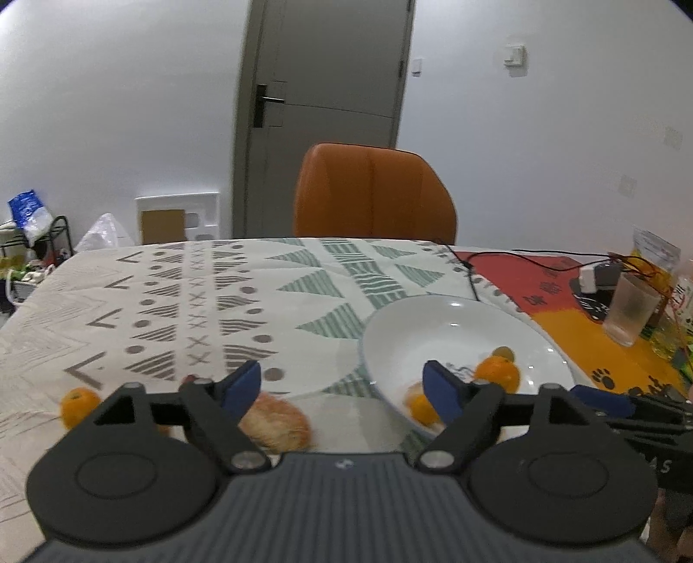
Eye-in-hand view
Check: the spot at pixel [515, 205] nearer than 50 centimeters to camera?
no
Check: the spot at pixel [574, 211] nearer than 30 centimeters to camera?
no
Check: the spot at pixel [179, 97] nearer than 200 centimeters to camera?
yes
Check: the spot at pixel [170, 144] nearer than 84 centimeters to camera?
no
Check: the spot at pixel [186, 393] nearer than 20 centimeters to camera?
yes
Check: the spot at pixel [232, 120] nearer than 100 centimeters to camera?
no
